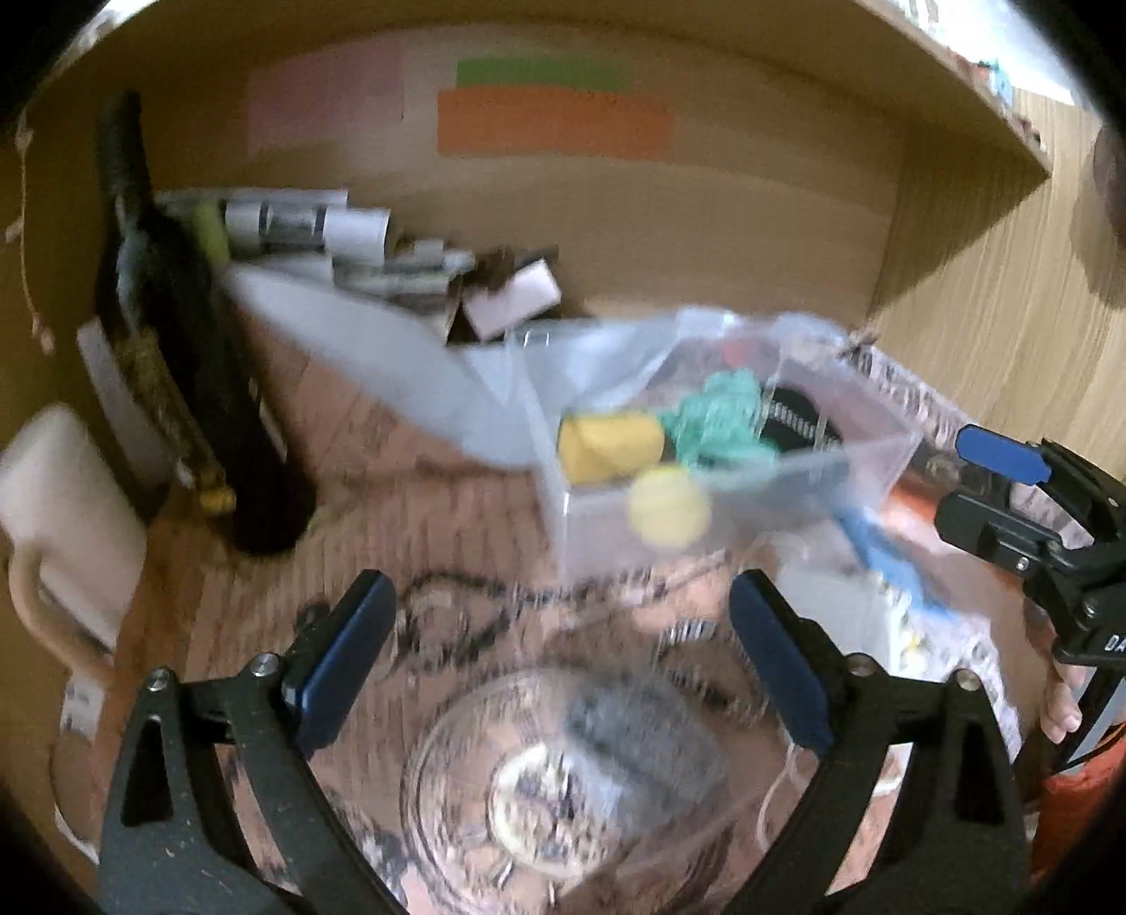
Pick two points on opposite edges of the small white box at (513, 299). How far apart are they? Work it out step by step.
Real span ~ 7.5 cm
Edge pixels: (468, 321), (556, 280)
Apparent span = sqrt((556 - 468)**2 + (321 - 280)**2) = 97 px
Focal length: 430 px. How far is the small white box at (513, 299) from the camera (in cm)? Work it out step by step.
Distance from the camera = focal length * real span / apparent span = 430 * 7.5 / 97 = 33.2 cm
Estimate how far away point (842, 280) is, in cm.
41.5
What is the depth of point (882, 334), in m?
0.426
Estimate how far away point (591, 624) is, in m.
0.202
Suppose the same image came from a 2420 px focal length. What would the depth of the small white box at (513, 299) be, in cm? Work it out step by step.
Distance from the camera = focal length * real span / apparent span = 2420 * 7.5 / 97 = 187.1 cm
